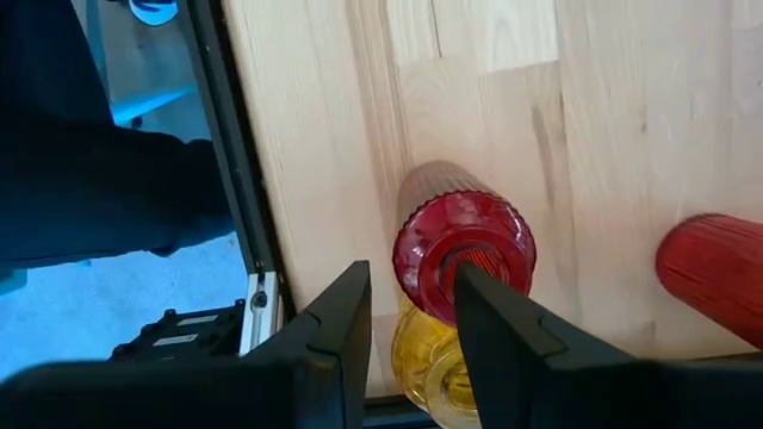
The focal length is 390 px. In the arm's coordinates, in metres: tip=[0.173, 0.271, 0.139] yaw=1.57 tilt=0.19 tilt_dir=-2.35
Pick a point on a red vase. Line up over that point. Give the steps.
Red vase: pixel (461, 225)
Going straight down, the gripper lands at: (421, 262)
Gap right in the image ≈ 0.012 m
Gap up in the image ≈ 0.012 m
Image right, in the arm's axes = (cos(yaw), sin(yaw)) = (cos(1.57), sin(1.57)) = (0.001, 1.000)
Image up, in the arm's axes = (-sin(yaw), cos(yaw)) = (-1.000, 0.001)
Move = gap right × image right + gap up × image up = 0.012 × (0.001, 1.000) + 0.012 × (-1.000, 0.001) = (-0.012, 0.012) m
Target = tip + move = (0.173, 0.271) + (-0.012, 0.012) = (0.161, 0.283) m
Distance to move = √((-0.012)² + 0.012²) = 0.017 m
Lined up before the move (within 0.02 m)? 0.017 < 0.02, so yes
